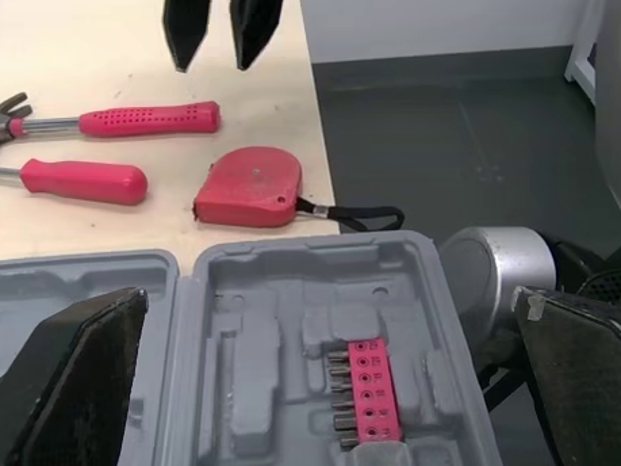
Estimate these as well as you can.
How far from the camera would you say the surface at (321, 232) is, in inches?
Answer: Close to 11.8 inches.
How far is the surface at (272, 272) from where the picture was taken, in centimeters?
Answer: It's roughly 26.5 centimeters from the lens.
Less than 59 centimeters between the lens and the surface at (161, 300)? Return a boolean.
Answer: true
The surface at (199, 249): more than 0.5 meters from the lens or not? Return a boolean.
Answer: false
